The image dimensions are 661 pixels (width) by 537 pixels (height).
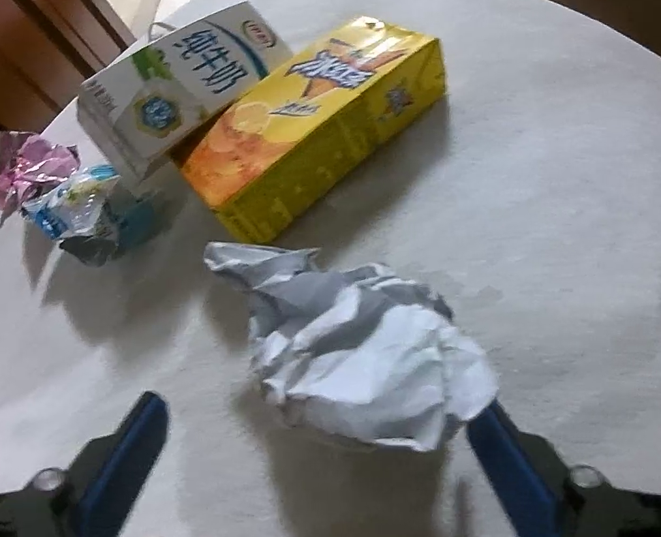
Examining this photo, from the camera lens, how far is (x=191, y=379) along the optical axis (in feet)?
0.558

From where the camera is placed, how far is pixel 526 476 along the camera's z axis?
7.3 centimetres

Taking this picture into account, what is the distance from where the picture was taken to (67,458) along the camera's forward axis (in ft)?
0.556

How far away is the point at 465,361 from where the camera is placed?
9.7 cm

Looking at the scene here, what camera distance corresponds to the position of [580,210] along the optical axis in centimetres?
15.5

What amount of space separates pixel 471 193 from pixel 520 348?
7.2cm

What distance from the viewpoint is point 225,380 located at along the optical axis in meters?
0.166

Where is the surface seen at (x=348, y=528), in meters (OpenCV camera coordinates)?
(0.008, 0.097, 0.128)

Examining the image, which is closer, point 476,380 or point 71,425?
point 476,380

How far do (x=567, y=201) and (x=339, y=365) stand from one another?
13.0 cm

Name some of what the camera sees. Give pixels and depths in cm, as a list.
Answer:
- white milk carton [183, 79]: 17.1 cm
- pink wrapper [32, 164]: 24.7 cm
- crumpled white paper ball [365, 359]: 10.7 cm
- blue-white wrapper [85, 209]: 19.8 cm
- yellow juice box [320, 138]: 16.5 cm

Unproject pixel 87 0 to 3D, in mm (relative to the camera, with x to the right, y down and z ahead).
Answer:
(-648, -741, 761)

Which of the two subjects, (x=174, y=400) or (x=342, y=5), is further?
(x=342, y=5)

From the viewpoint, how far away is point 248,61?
19.1 centimetres

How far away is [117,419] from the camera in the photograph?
0.171 meters

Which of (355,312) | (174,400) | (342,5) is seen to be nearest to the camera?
(355,312)

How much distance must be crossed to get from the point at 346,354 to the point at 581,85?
0.666 ft

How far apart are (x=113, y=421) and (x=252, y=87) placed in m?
0.186
